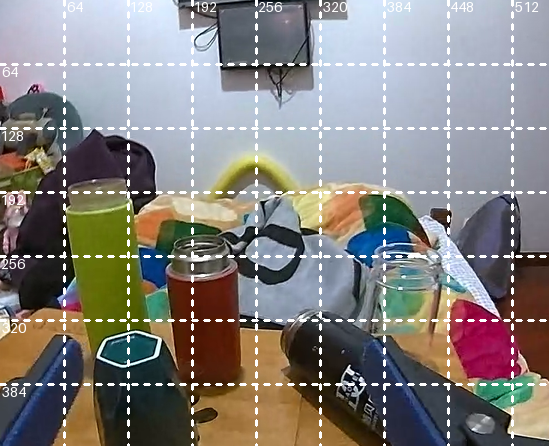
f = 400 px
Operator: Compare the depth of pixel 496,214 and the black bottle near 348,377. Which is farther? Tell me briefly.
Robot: Pixel 496,214 is deeper.
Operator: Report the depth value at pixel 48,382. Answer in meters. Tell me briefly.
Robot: Roughly 0.08 m from the viewpoint.
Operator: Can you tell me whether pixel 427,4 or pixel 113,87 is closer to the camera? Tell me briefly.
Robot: pixel 427,4
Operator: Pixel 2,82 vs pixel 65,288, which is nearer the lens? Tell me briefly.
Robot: Looks like pixel 65,288.
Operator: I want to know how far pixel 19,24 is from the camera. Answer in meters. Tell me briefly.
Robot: 1.70 m.
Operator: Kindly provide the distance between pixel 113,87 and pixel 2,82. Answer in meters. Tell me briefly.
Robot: About 0.76 m, straight-line.
